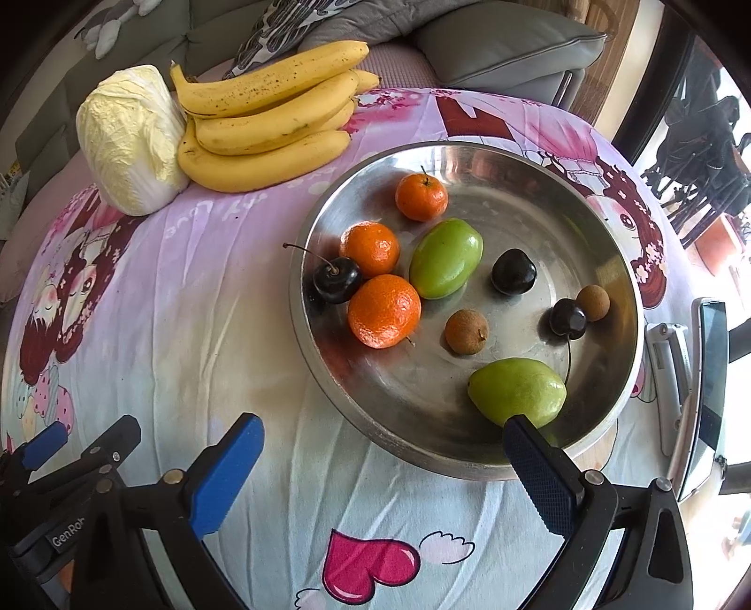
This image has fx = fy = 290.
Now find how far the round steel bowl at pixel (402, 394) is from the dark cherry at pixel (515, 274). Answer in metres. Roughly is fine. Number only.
0.10

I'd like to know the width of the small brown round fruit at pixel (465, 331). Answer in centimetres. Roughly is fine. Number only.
3

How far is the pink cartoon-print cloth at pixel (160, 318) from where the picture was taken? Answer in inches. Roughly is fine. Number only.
7

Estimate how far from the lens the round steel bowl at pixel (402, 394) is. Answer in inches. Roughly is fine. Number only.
6

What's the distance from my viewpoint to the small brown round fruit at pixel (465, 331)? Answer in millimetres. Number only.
159

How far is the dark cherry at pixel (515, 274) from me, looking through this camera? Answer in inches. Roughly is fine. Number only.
7

